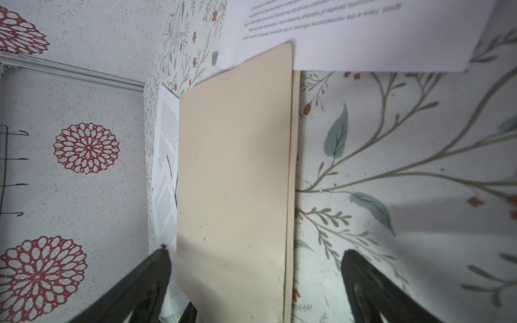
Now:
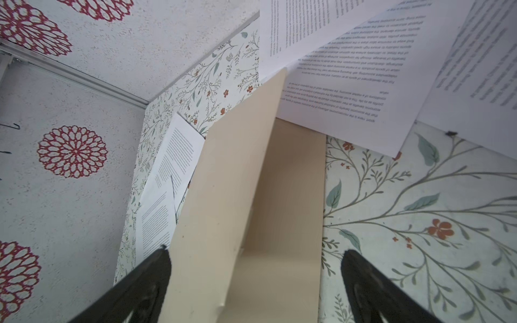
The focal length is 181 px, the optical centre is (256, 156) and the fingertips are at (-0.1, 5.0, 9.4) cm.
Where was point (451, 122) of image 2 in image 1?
out of view
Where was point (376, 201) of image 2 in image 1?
[422, 127]
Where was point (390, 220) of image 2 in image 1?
[457, 162]
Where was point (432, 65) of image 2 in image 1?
out of view
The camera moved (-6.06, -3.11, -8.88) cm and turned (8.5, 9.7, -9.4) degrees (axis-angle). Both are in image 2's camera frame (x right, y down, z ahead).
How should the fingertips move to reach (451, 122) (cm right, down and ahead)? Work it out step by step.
Same point in image 1: out of view, so can't triangulate
Depth by eye ≈ 16.4 cm
Right of the camera ≈ 17.8 cm
Down from the camera ≈ -3.0 cm
Offset = (right, down, depth) − fingertips = (17.8, -3.0, 16.4) − (-0.1, 5.0, 9.4) = (17.9, -8.0, 7.0) cm
Between the fingers? no
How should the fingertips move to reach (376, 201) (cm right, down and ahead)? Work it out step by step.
Same point in image 1: (422, 127)
Lens distortion: small, but non-square pixels can throw off triangulation
Depth by eye ≈ 18.8 cm
Right of the camera ≈ 12.4 cm
Down from the camera ≈ 4.4 cm
Offset = (right, down, depth) − fingertips = (12.4, 4.4, 18.8) − (-0.1, 5.0, 9.4) = (12.5, -0.6, 9.4) cm
Between the fingers? no
